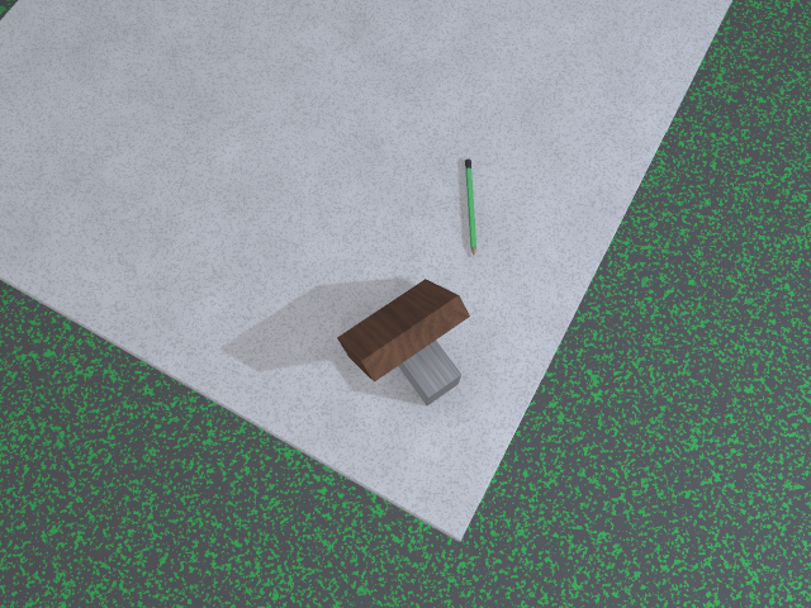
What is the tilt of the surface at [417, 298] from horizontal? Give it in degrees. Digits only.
53
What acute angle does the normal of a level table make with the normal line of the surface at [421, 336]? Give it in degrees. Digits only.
37
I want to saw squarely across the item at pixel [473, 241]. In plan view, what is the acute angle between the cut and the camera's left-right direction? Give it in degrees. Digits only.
3
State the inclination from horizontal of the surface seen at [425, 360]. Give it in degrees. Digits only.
0
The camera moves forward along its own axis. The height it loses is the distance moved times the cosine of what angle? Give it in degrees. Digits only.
18
